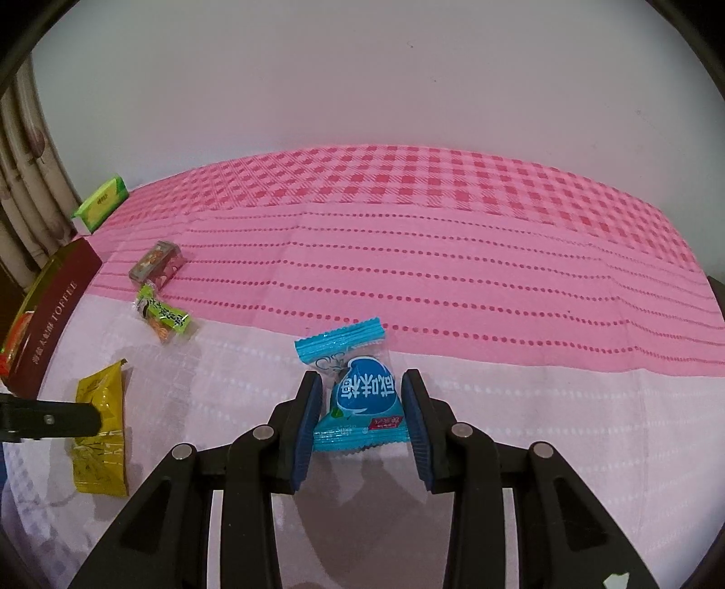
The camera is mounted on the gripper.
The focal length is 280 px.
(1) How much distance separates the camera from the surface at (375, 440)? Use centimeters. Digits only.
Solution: 10.0
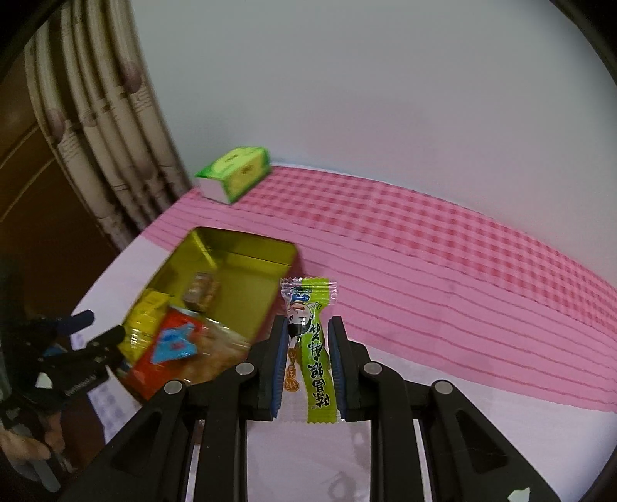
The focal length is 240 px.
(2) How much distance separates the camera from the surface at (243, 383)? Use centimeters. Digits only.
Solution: 7.0
